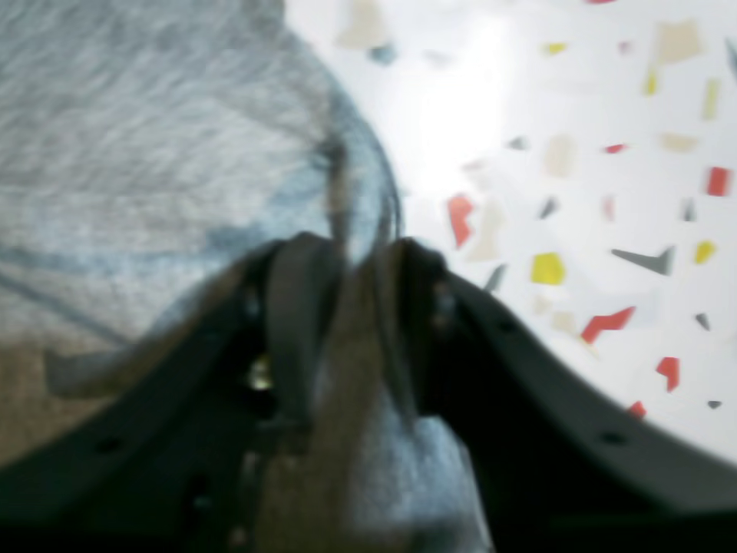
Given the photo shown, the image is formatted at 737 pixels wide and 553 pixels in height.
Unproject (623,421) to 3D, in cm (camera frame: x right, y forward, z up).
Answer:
(4.0, 6.8, -2.3)

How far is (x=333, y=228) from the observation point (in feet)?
0.396

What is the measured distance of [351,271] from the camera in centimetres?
12.0

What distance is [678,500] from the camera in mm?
53

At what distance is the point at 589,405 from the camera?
71 mm

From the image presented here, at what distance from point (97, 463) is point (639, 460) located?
7.7 centimetres

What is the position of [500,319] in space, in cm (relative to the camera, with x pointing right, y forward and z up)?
(2.9, 9.4, -0.9)

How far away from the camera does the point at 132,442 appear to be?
6.4 cm

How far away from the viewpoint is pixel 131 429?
0.220 feet

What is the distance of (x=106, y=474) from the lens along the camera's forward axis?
57 mm

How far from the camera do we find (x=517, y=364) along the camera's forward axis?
81 mm

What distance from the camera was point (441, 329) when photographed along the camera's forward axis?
0.099 meters

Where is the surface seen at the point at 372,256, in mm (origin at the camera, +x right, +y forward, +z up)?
(1, 121, 6)
